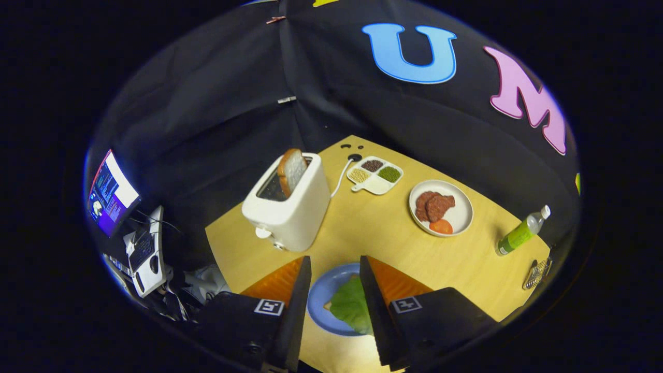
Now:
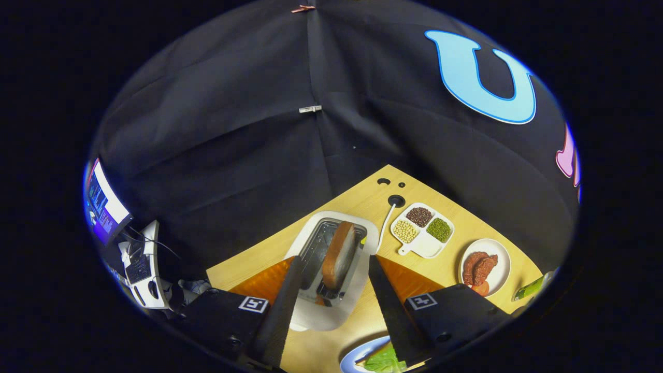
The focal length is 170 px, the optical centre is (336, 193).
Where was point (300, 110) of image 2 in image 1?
[278, 101]
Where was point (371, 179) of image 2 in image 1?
[335, 146]
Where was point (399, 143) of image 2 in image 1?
[358, 118]
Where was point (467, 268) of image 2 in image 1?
[419, 204]
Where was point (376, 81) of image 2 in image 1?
[333, 71]
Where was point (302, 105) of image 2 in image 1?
[280, 97]
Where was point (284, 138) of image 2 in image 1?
[267, 124]
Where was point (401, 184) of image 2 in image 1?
[360, 147]
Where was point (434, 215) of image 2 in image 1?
[385, 164]
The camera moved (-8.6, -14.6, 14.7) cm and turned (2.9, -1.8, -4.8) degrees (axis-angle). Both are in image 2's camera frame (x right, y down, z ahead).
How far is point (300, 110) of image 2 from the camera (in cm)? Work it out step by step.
Same point in image 1: (278, 101)
Lens distortion: too large to triangulate
Depth ≈ 68.8 cm
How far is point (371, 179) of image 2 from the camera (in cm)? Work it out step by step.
Same point in image 1: (335, 146)
Lens distortion: too large to triangulate
Depth ≈ 62.6 cm
